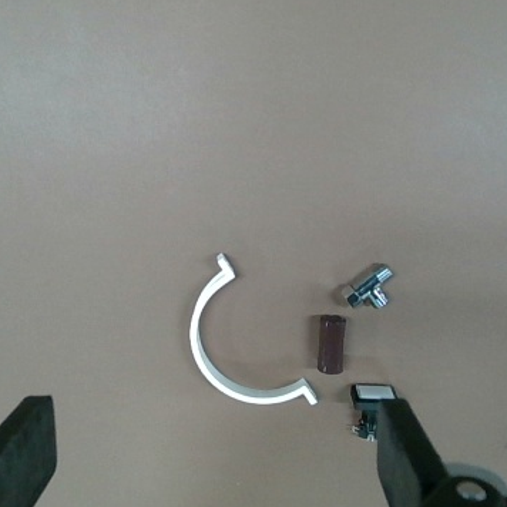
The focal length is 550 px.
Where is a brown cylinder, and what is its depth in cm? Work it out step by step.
Pixel: (329, 363)
Endpoints: (330, 374), (332, 315)
Apparent size = sqrt((332 - 330)**2 + (374 - 315)**2) = 59 px
True size ~ 6.6 cm
Distance from the camera = focal length * true size / apparent size = 550 * 6.6 / 59 = 61.5 cm
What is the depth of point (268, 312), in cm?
63.5
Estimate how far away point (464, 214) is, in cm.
61.9
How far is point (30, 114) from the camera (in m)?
0.60
